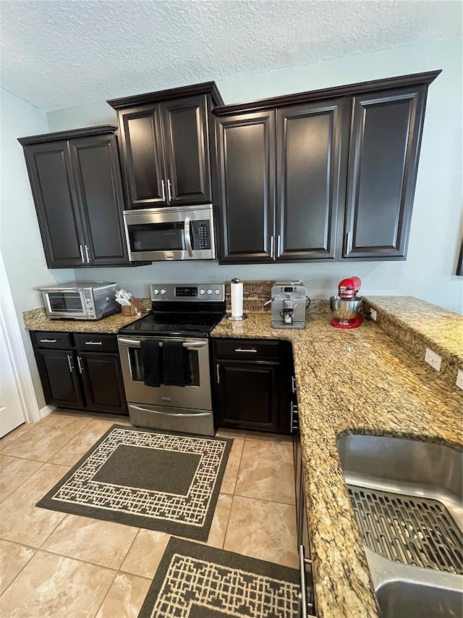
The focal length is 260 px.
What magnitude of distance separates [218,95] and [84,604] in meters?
3.12

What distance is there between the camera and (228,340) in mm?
1980

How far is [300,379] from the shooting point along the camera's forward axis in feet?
4.12

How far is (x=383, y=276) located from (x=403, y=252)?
396 mm

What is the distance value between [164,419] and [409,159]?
2.65 metres

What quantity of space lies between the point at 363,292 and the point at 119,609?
8.21 ft

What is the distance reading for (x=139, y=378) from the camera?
2195 millimetres

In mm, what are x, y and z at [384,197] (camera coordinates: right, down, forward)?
(1055, -768, 1783)

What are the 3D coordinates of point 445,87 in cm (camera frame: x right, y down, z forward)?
(152, -157, 184)

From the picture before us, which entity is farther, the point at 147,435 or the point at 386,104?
the point at 147,435

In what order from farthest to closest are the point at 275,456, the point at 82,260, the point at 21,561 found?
the point at 82,260
the point at 275,456
the point at 21,561

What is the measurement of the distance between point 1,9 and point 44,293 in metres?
1.86

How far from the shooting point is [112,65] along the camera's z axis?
1.94 m

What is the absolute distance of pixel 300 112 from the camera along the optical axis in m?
1.77

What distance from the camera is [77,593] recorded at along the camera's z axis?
123cm

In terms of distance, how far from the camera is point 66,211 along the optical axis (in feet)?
7.72

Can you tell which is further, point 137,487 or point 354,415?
point 137,487

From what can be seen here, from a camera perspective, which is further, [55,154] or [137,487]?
[55,154]

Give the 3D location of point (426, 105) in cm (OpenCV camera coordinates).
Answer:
(134, -140, 178)

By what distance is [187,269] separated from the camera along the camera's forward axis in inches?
102

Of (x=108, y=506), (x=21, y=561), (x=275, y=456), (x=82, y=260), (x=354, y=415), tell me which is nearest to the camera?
(x=354, y=415)

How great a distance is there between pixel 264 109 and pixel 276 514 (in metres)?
2.64

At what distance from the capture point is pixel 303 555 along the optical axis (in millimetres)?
829
